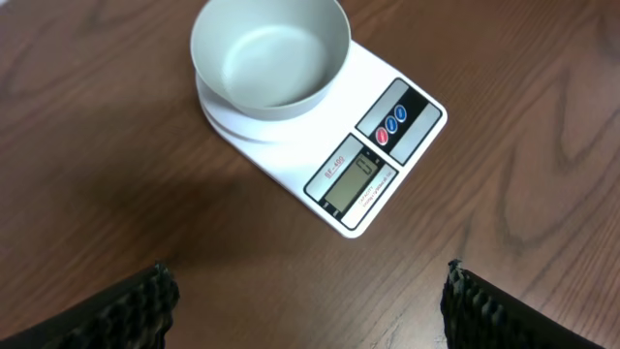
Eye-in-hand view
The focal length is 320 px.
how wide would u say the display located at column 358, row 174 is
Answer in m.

0.020 metres

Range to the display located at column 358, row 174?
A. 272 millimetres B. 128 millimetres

A.

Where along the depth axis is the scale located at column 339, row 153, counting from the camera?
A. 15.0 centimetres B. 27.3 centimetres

B.

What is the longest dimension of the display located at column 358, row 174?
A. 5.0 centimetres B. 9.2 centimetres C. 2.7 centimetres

A.

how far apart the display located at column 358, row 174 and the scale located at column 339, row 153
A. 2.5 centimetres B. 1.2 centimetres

A.

